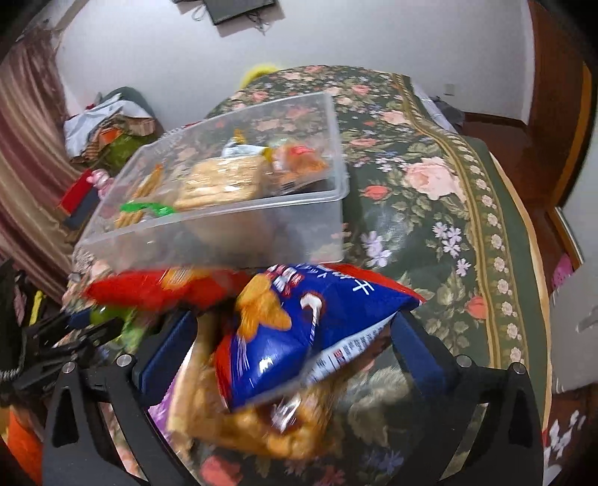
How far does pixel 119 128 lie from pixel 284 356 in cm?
179.0

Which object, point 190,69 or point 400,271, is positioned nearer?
point 400,271

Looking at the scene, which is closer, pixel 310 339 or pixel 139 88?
pixel 310 339

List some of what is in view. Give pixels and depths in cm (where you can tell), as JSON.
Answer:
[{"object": "tablecloth", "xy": [429, 224], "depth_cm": 15.4}, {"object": "clear plastic bin", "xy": [224, 239]}]

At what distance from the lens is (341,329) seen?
91mm

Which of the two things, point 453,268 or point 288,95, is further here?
point 288,95

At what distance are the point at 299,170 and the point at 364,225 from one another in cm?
6.6

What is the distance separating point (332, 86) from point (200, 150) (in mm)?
431

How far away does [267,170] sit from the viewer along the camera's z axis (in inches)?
5.24

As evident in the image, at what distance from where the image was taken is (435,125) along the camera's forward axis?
27.9 cm

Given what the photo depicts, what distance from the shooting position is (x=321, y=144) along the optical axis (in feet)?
0.72

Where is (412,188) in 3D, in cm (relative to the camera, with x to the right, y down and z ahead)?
(10.1, -5.0, 17.0)

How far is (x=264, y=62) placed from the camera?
3.578 feet

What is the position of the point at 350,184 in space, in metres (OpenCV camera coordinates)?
(0.052, -0.058, 0.199)

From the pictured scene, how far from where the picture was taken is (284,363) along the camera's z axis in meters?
0.08

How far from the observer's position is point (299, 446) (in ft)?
0.26

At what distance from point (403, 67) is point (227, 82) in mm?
1153

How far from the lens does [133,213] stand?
0.545 ft
